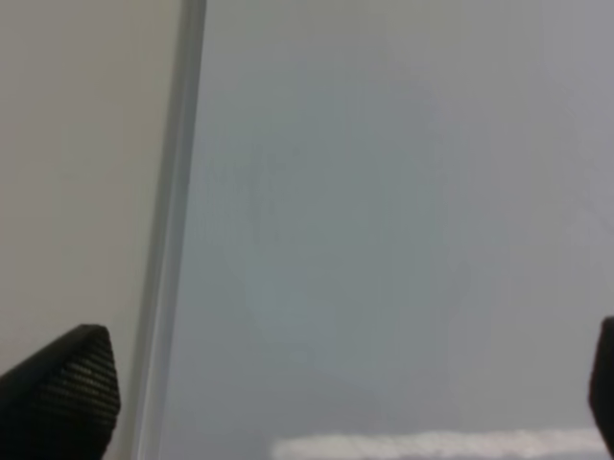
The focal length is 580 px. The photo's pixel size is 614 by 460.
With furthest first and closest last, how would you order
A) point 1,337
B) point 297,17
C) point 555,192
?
point 297,17
point 555,192
point 1,337

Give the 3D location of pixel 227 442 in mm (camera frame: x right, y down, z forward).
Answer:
(-46, 114, 320)

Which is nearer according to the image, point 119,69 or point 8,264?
point 8,264

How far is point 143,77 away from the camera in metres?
0.469

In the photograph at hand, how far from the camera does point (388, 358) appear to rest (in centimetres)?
35.2

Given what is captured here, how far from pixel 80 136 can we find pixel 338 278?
0.729 feet

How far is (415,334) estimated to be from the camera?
1.186 ft

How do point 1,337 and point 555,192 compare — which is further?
point 555,192

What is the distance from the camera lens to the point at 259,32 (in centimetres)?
48.6

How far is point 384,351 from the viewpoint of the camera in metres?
0.355

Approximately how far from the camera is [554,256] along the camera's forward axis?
1.290ft

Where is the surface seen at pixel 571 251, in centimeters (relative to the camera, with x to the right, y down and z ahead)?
(17.4, 1.2, 39.5)

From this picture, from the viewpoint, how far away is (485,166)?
1.398 feet

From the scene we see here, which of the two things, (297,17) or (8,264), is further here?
(297,17)

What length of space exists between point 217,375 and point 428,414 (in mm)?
124

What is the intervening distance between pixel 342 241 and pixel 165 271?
12.0cm

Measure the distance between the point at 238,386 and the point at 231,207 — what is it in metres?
0.131

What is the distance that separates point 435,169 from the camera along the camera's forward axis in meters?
0.425

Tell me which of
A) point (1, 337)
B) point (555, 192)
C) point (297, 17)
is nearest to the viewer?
point (1, 337)

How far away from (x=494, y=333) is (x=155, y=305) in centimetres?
21.3

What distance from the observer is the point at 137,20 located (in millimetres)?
493

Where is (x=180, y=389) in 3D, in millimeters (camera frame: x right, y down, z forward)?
(-76, 90, 337)

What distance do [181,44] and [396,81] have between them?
0.183 m
